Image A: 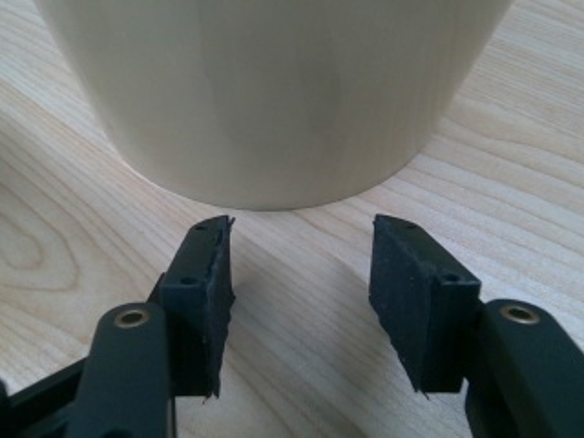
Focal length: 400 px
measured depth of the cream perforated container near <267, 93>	3.3 inches
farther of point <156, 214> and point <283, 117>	Point <156, 214>
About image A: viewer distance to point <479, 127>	5.8 inches
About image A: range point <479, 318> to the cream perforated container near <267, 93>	2.3 inches
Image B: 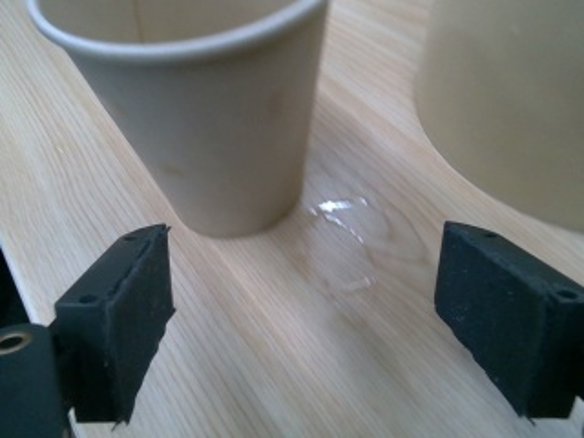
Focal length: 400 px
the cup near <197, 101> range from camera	3.3 inches
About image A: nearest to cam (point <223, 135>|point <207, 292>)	Point <207, 292>
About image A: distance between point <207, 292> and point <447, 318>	1.6 inches
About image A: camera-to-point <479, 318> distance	2.7 inches
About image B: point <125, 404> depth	2.6 inches
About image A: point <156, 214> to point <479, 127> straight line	4.7 inches
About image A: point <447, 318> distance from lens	2.7 inches
